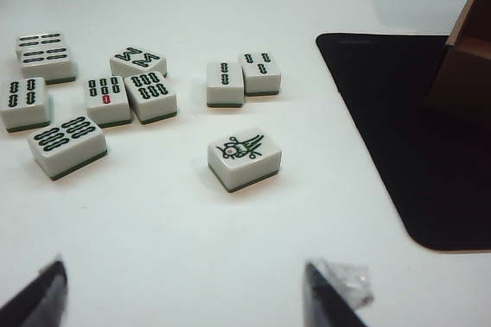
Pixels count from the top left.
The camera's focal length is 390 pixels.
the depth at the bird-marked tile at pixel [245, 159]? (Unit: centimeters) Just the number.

26.6

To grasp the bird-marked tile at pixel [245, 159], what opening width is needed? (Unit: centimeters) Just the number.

5.0

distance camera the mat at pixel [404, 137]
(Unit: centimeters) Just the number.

31.9

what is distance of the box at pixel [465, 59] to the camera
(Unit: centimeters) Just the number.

31.0

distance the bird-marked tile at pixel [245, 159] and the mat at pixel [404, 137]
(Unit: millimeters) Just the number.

143

